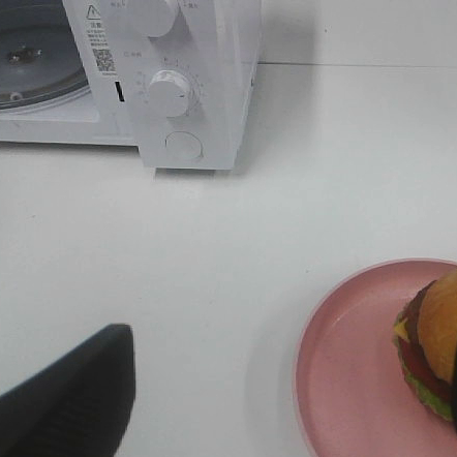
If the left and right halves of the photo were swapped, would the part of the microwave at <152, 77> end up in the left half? No.
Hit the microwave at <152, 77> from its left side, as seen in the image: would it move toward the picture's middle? Yes.
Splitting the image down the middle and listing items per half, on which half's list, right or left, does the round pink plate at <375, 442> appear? Right.
